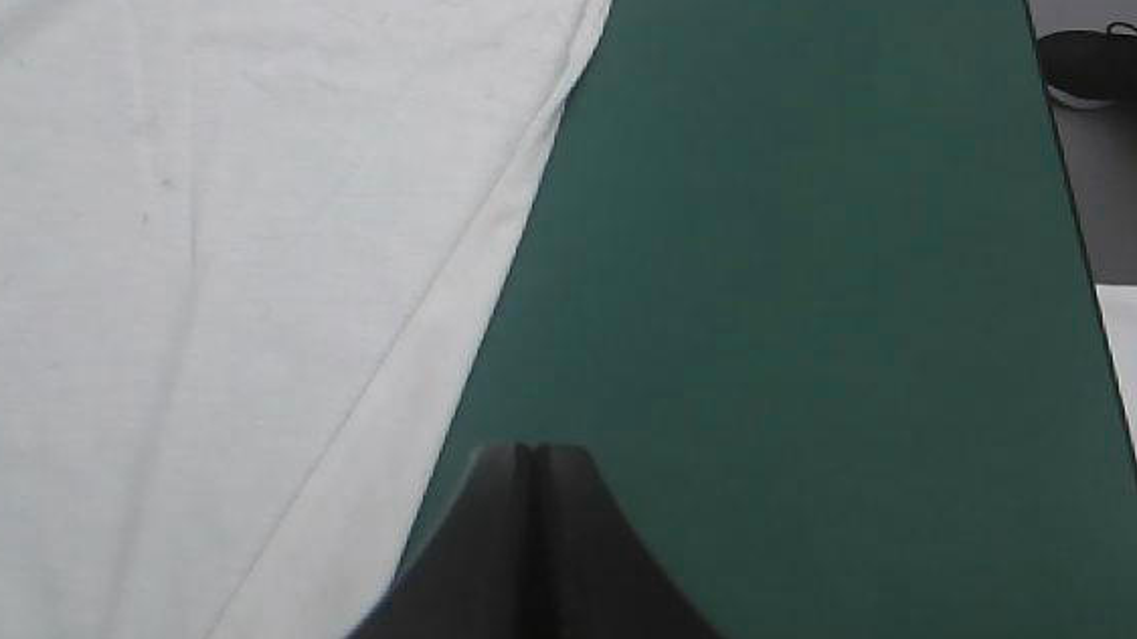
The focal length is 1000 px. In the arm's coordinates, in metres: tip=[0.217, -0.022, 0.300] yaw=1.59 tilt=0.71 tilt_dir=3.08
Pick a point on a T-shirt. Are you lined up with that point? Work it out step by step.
T-shirt: pixel (223, 77)
Spot straight below the gripper: (467, 580)
Gap right in the picture ≈ -0.100 m
Gap up in the picture ≈ 0.179 m
Picture right, in the arm's axes = (cos(yaw), sin(yaw)) = (cos(1.59), sin(1.59)) = (-0.019, 1.000)
Picture up, in the arm's axes = (-sin(yaw), cos(yaw)) = (-1.000, -0.019)
Move = gap right * picture right + gap up * picture up = -0.100 * (-0.019, 1.000) + 0.179 * (-1.000, -0.019) = (-0.177, -0.103) m
New position = tip + move = (0.217, -0.022) + (-0.177, -0.103) = (0.040, -0.125) m
Distance to move = sqrt((-0.177)^2 + (-0.103)^2) = 0.205 m
Lined up (within 0.02 m)? 0.205 >= 0.02, so no
